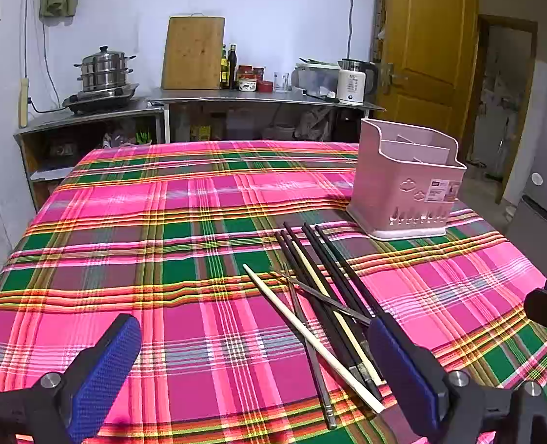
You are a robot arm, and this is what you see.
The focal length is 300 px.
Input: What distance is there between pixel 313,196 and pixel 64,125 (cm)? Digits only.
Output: 120.3
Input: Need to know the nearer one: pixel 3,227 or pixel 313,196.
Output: pixel 313,196
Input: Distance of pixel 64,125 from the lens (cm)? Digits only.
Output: 104.2
